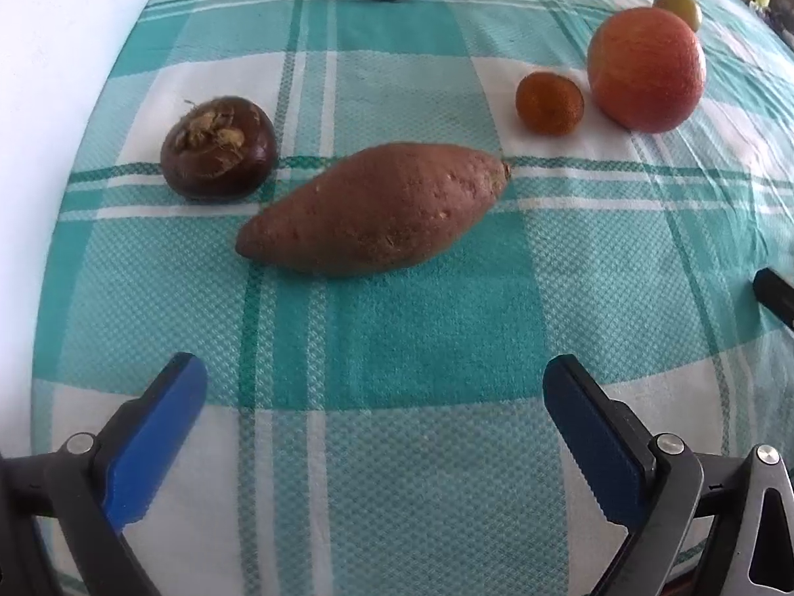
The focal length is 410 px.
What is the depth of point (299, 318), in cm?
12.7
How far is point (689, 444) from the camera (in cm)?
10.1
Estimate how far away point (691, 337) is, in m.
0.12
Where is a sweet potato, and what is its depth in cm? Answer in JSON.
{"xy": [387, 207], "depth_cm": 11.3}
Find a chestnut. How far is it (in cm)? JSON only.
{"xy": [220, 150], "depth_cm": 13.4}
